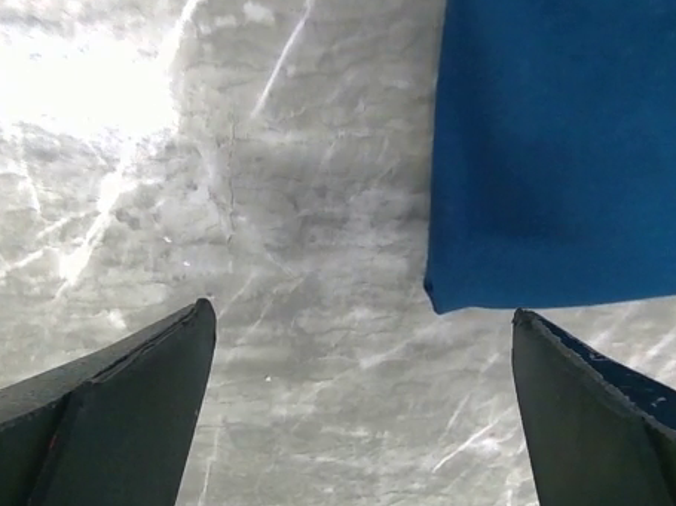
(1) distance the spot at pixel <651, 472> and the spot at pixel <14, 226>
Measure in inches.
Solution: The distance is about 7.6 inches.
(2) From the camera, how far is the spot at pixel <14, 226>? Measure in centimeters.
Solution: Maybe 19.5 centimeters.
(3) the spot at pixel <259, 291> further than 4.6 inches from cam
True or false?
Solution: True
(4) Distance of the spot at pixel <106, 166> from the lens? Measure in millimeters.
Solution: Its depth is about 188 millimeters.
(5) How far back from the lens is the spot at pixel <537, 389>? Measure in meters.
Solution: Depth: 0.124 meters.
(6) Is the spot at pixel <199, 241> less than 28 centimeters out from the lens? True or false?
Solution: True
